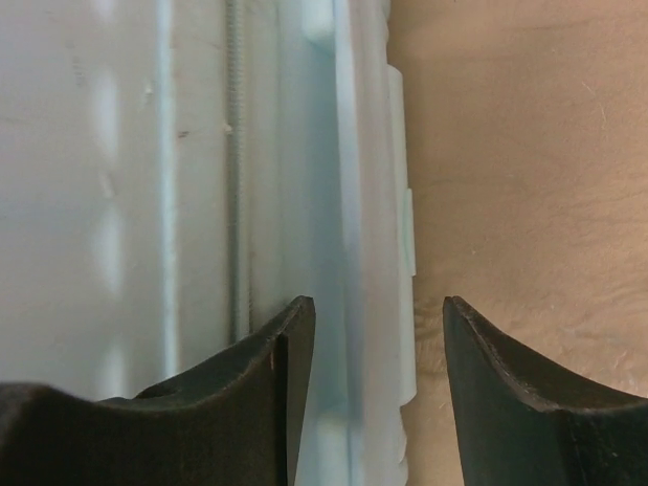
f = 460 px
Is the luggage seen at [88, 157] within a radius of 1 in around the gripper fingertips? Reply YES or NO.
NO.

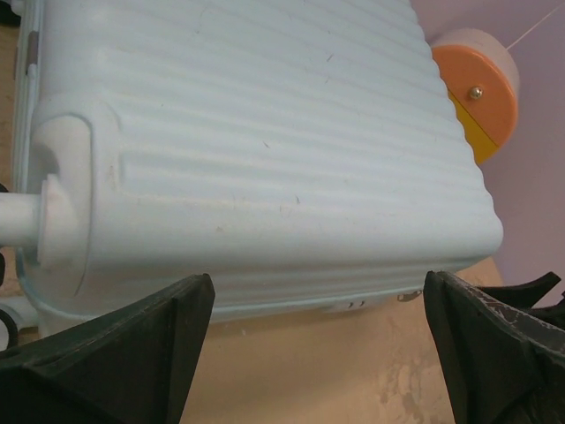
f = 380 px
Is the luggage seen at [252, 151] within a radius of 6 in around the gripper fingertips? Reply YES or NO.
YES.

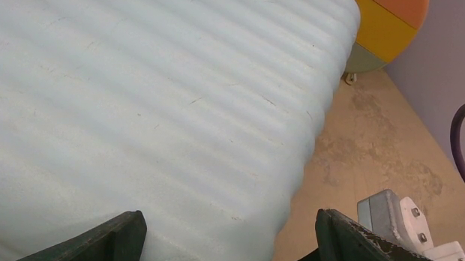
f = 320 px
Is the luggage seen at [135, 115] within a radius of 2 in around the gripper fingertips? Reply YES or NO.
NO.

